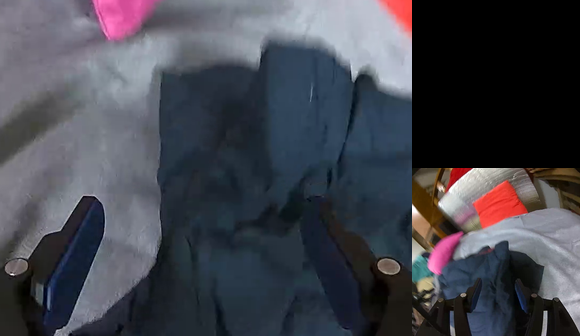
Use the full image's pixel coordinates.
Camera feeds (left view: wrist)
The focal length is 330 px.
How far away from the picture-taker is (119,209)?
0.204 m

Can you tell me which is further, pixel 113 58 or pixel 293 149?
pixel 113 58

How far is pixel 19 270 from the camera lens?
7.0 centimetres

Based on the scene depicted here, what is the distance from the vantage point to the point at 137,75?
0.234 meters

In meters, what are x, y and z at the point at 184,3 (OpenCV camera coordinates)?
(-0.021, -0.158, 0.289)

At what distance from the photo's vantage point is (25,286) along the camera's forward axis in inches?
2.65

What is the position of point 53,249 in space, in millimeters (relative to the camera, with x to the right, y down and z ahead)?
(-40, 23, 79)

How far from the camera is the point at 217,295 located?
0.165 metres

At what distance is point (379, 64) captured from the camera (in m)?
0.399

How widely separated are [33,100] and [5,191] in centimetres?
6.2

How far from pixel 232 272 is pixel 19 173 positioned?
13.8 cm

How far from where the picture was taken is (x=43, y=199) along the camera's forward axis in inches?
7.20

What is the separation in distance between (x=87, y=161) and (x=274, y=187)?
0.390 ft

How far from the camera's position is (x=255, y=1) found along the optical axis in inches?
12.38

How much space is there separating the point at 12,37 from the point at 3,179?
0.385 ft

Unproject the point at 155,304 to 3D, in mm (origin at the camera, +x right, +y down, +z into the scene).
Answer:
(-26, 74, 164)

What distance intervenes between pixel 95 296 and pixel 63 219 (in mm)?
50

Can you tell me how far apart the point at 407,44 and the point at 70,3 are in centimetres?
53.8

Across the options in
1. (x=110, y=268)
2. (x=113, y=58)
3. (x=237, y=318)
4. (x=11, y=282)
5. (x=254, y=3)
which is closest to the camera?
(x=11, y=282)

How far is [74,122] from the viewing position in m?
0.207

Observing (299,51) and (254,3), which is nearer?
(299,51)

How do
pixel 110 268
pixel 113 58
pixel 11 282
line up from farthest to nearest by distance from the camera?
pixel 113 58
pixel 110 268
pixel 11 282

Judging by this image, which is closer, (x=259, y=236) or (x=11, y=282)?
(x=11, y=282)
